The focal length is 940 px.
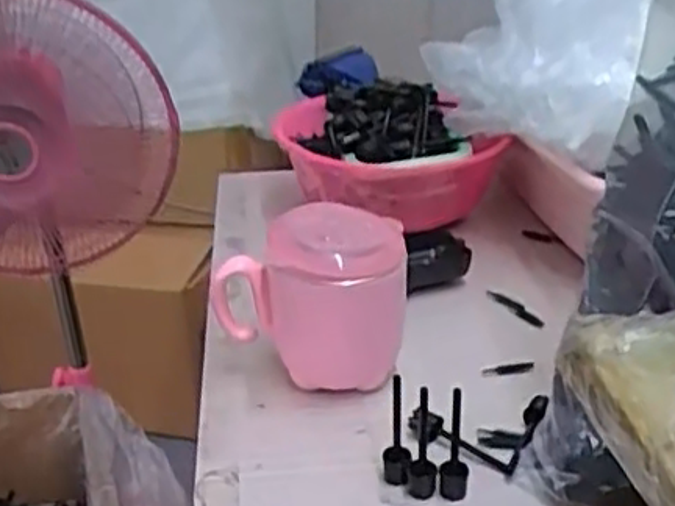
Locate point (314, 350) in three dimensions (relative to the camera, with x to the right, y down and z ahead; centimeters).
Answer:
(-1.3, 5.7, 54.7)

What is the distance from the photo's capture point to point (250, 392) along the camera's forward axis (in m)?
0.56

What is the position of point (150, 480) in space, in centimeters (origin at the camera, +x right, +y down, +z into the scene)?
(-21.3, 26.0, 107.3)

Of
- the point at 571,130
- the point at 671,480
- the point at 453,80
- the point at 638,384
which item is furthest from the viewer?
the point at 453,80

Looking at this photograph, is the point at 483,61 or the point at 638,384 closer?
the point at 638,384

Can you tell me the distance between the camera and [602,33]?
635mm

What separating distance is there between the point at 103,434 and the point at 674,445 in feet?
2.53

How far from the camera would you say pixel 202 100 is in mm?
1599

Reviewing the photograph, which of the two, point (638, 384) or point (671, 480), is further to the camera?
point (638, 384)

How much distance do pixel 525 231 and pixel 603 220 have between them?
28.0 cm

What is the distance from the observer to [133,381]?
5.287 feet

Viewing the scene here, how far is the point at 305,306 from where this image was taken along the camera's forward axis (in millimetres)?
533

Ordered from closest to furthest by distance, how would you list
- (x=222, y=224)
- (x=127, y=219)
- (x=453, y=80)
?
(x=453, y=80)
(x=222, y=224)
(x=127, y=219)

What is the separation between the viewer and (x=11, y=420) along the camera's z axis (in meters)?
1.01

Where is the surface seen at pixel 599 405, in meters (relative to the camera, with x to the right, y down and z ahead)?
(0.091, 0.053, 0.323)

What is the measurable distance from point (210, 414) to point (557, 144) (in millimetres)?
285

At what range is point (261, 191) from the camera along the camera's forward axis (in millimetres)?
811

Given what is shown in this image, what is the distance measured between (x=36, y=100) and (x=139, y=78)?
10.8 centimetres

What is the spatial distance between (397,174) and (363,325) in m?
0.19

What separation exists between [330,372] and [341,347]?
2.1 centimetres

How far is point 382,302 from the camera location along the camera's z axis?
0.52 meters

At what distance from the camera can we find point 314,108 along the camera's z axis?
2.591 feet

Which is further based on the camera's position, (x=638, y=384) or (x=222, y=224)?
(x=222, y=224)
